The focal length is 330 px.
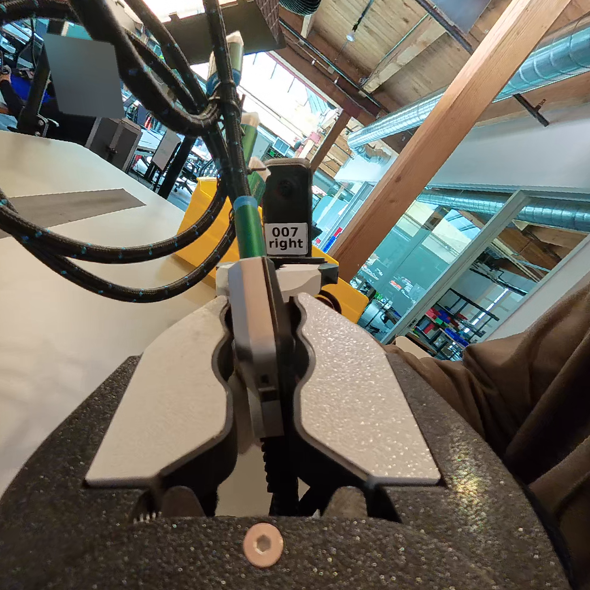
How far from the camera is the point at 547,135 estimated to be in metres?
3.212

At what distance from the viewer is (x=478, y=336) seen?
4320 mm

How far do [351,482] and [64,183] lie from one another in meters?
0.516

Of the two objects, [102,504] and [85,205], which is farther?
[85,205]

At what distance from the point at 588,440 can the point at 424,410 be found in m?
0.318

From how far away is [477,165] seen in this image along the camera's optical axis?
12.828 feet

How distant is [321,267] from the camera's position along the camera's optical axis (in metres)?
0.237

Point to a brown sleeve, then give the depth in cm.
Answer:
[549,397], 33.0 cm

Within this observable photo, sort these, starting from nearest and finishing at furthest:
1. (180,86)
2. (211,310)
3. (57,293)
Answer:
(211,310) → (180,86) → (57,293)

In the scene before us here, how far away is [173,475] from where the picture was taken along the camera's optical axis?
0.059m

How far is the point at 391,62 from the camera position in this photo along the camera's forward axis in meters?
4.403

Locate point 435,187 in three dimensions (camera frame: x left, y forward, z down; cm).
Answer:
(-173.6, 451.1, -133.7)

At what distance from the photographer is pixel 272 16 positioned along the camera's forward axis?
0.494 meters

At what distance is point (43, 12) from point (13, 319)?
16.4cm

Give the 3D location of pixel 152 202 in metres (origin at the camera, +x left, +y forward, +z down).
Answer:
(0.273, 0.606, -0.171)

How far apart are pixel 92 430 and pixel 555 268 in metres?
2.836

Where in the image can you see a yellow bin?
(198, 204)

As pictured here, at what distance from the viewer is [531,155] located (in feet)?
10.621
